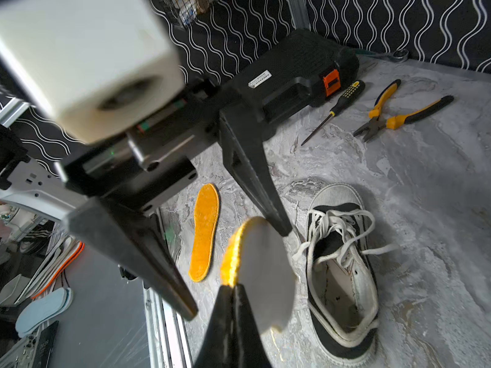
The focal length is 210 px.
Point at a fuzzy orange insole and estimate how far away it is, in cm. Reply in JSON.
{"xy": [206, 211], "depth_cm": 53.7}
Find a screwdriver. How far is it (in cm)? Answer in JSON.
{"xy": [355, 90], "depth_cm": 47.7}
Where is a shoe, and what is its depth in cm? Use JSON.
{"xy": [343, 304], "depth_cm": 28.9}
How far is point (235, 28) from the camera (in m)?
0.66
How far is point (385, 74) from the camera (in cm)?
48.3
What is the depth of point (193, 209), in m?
0.58
